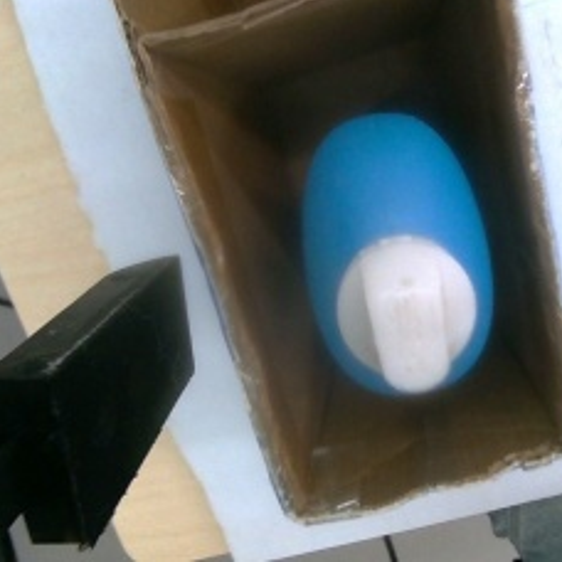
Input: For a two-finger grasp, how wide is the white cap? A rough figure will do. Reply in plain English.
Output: To fit around the white cap, the fingers should spread 3 centimeters.
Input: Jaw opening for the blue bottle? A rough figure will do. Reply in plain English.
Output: The breadth of the blue bottle is about 5 centimeters.
